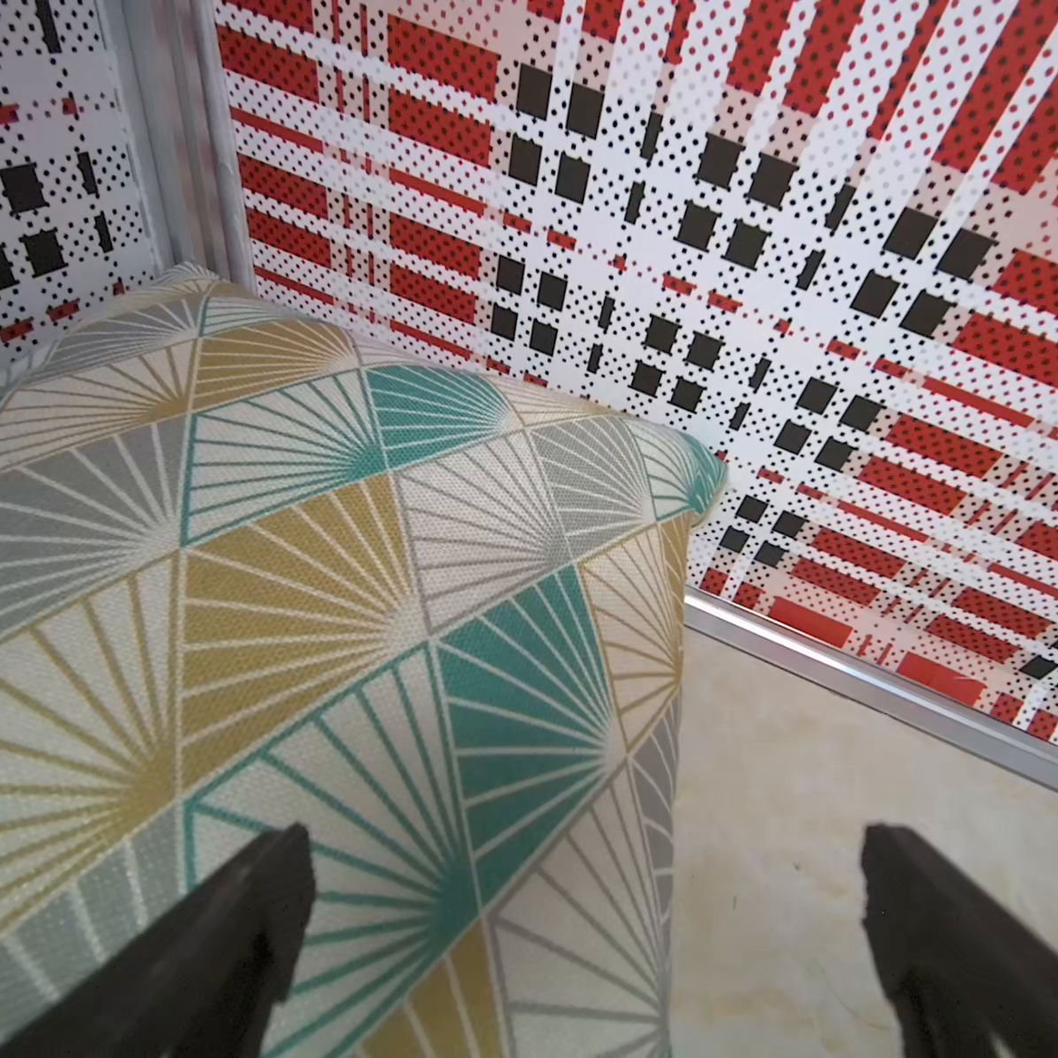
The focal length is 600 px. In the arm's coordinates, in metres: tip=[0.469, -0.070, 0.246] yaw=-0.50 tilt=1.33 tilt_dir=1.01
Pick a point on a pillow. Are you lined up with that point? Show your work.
Pillow: pixel (264, 575)
Spot straight below the gripper: (495, 999)
Offset right in the image ≈ -0.089 m
Offset up in the image ≈ 0.095 m
Image right, in the arm's axes = (cos(yaw), sin(yaw)) = (cos(-0.50), sin(-0.50)) = (0.878, -0.479)
Image up, in the arm's axes = (-sin(yaw), cos(yaw)) = (0.479, 0.878)
Move = offset right · image right + offset up · image up = -0.089 · (0.878, -0.479) + 0.095 · (0.479, 0.878) = (-0.033, 0.126) m
Target = tip + move = (0.469, -0.070) + (-0.033, 0.126) = (0.436, 0.056) m
Length of the move = √((-0.033)² + 0.126²) = 0.130 m
Lined up (within 0.02 m)? 0.130 ≥ 0.02, so no
